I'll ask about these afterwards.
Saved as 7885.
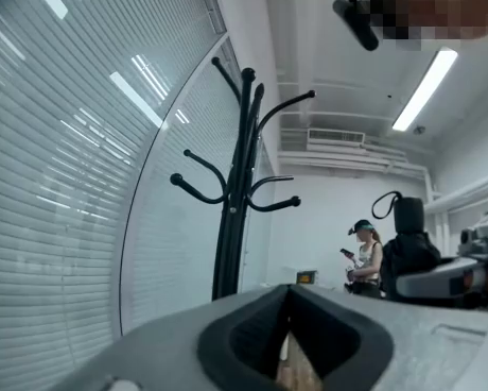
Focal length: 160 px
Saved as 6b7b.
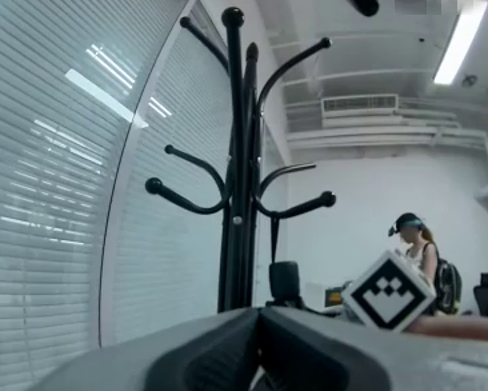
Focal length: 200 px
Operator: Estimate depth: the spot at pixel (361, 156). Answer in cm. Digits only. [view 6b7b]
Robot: 258.0
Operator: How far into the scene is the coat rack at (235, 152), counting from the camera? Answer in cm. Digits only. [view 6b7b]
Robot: 28.1
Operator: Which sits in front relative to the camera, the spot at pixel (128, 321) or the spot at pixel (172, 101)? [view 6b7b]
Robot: spot at pixel (128, 321)
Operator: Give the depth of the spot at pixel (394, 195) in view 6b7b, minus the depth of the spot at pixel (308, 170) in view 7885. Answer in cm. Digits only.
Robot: -58.1
